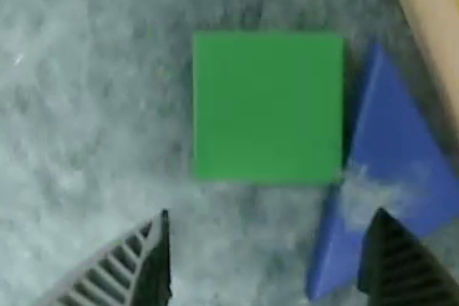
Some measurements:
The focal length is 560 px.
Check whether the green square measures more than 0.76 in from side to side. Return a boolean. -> true
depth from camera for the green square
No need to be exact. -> roughly 5 in
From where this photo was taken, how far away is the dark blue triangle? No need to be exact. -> roughly 5 in
